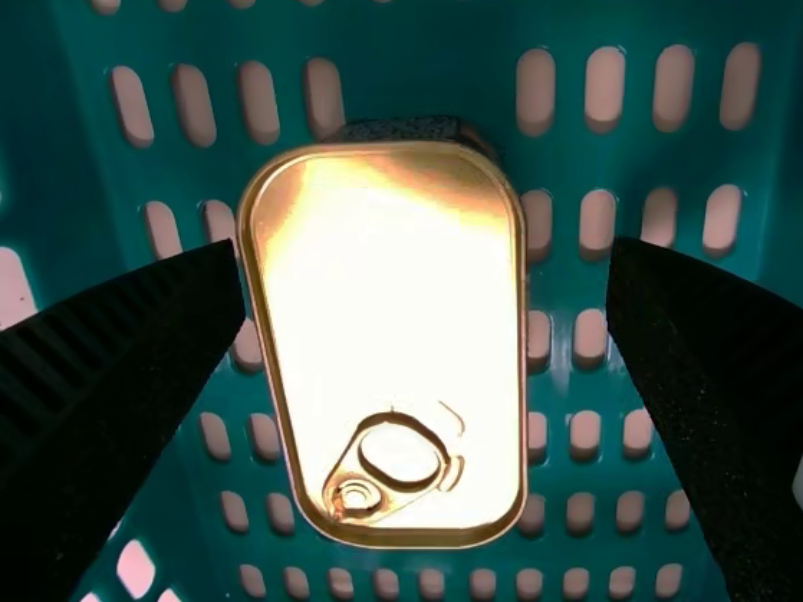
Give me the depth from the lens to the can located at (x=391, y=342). 118mm
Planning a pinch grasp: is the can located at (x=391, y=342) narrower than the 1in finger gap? no
